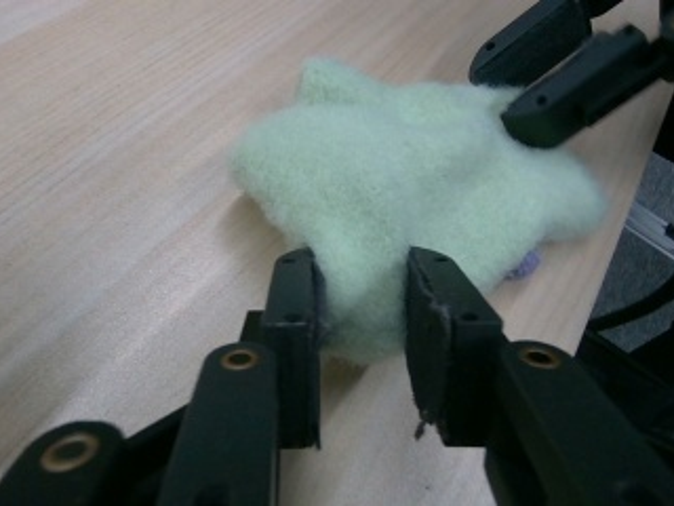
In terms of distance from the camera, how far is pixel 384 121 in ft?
0.356

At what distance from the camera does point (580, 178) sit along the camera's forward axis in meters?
0.148

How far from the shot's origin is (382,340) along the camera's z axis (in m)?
0.093

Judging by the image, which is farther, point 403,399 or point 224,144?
point 224,144

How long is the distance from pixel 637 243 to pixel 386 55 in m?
1.135

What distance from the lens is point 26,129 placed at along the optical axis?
122 mm

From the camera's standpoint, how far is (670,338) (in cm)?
38.7

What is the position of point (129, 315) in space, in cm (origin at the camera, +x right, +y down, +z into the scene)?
(-5.0, 1.5, 10.8)

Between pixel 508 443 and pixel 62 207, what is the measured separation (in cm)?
11.4

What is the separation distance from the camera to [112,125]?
0.130 m

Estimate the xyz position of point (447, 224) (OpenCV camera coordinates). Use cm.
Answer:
(2.5, -0.7, 10.6)

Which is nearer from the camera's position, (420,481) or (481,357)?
(481,357)

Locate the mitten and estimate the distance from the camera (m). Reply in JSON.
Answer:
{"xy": [405, 167], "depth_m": 0.101}

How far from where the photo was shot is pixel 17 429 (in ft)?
0.301

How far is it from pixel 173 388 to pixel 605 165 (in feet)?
0.568

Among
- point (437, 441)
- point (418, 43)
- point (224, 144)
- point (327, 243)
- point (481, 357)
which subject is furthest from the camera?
point (418, 43)

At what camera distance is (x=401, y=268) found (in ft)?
0.312
